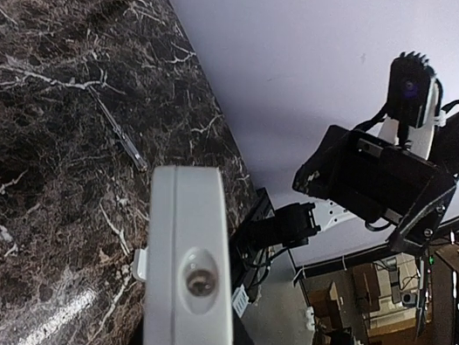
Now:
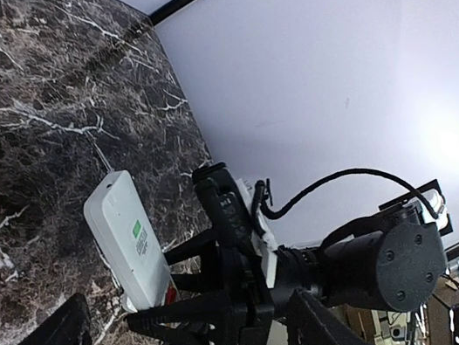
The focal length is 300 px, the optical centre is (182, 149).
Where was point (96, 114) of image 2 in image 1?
[99, 68]
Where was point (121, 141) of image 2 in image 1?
[127, 96]
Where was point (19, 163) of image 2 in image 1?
[15, 125]
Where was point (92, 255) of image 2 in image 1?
[98, 221]
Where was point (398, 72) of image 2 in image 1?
[416, 29]
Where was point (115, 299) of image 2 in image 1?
[125, 267]
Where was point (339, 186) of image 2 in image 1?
hidden
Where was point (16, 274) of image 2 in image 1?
[15, 248]
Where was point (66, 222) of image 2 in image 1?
[69, 186]
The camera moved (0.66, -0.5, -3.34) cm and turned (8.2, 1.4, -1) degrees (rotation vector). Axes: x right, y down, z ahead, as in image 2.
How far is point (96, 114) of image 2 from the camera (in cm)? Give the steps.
In image 1: (99, 68)
Lens distortion: too large to triangulate
Estimated depth ~ 46.0 cm
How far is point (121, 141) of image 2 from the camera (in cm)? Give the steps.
In image 1: (127, 96)
Lens distortion: small
Without the rotation = (127, 96) rotated by (-8.2, -1.4, 1) degrees = (121, 138)
Shift in y = 138 - 141 = -3 px, too small to triangulate
Estimated depth ~ 49.1 cm
